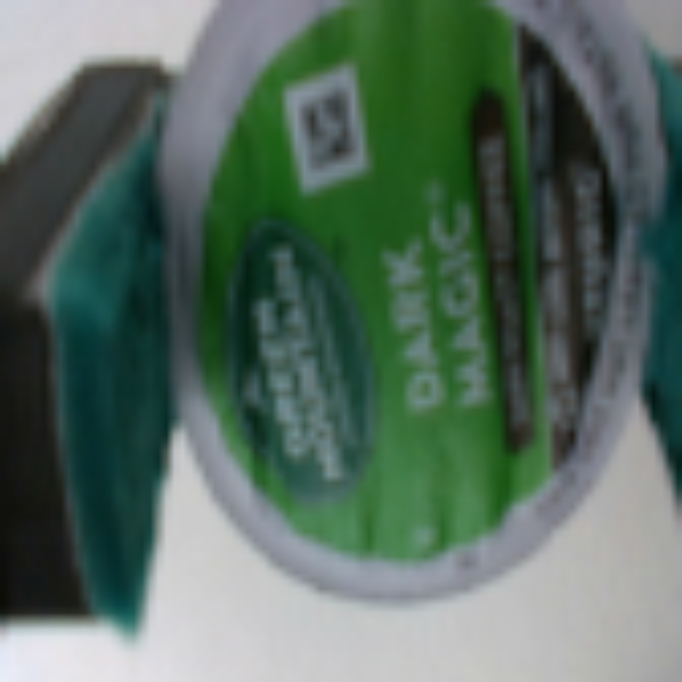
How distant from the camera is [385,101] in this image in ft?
0.294

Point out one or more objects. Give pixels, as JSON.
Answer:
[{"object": "kcup", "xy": [377, 304]}]

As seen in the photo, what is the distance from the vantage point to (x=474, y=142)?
0.090m

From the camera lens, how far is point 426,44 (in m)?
0.086
